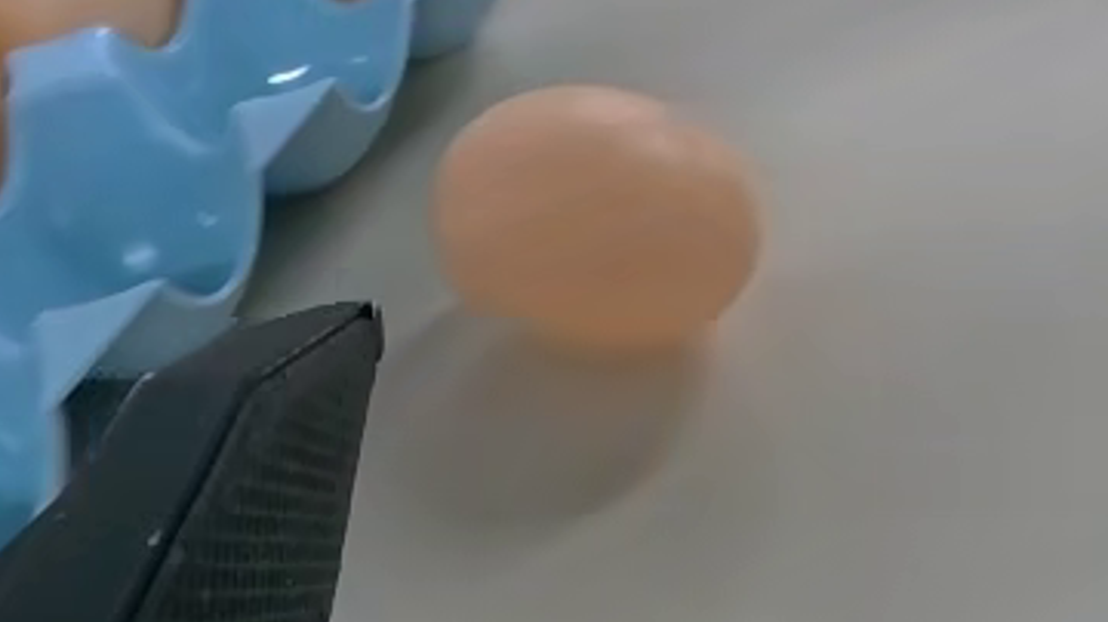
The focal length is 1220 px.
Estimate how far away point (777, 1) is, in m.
0.24
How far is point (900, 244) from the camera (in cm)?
18.8
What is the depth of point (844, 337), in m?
0.18
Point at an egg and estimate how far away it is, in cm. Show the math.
Pixel: (595, 220)
Opposite edges: (435, 218), (758, 218)
Size in the image = 758 − 435 = 323 px
Actual size ≈ 4.5 cm
Distance from the camera = focal length × actual size ÷ size in the image = 1220 × 4.5 ÷ 323 = 17.0 cm
